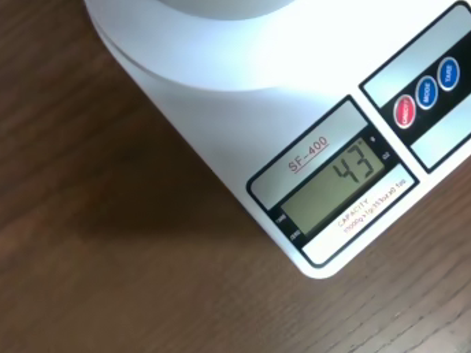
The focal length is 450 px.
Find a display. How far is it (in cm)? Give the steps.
Location: (349, 171)
Endpoints: (292, 219), (373, 151)
Apparent span = √((373 − 292)² + (219 − 151)²) = 106 px
Real span ≈ 5.1 cm
Depth = focal length × real span ÷ apparent span = 450 × 5.1 ÷ 106 = 21.7 cm
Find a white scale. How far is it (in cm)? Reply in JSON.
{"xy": [334, 95], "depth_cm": 21.3}
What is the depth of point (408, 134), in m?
0.22
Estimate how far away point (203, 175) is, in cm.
23.3
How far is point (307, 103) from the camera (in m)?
0.21
